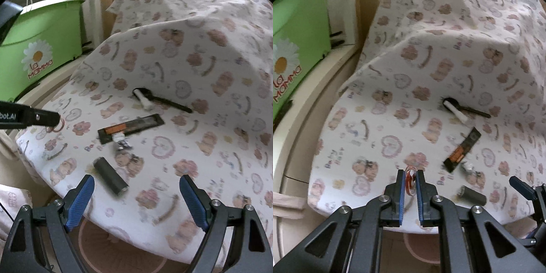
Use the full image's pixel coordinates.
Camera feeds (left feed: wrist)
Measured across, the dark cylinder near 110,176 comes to 2cm.
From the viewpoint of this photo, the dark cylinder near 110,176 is 14cm away.
